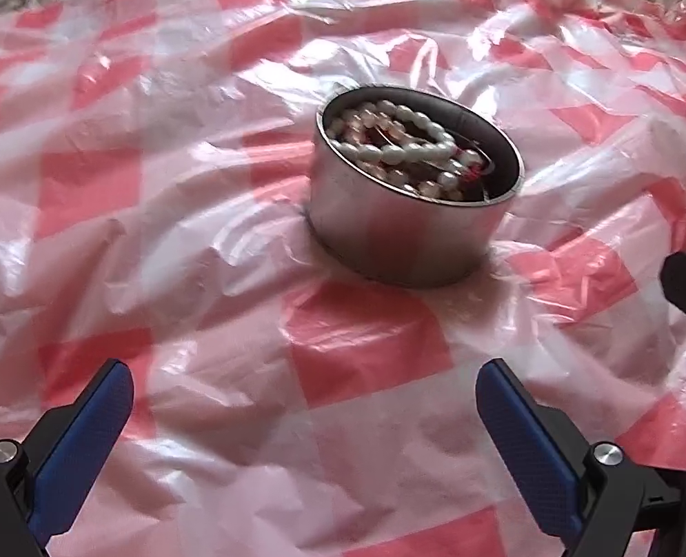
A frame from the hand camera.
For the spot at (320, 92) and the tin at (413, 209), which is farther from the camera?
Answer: The spot at (320, 92)
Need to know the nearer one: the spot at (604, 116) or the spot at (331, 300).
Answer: The spot at (331, 300)
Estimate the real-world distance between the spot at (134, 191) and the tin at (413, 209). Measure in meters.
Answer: 0.125 m
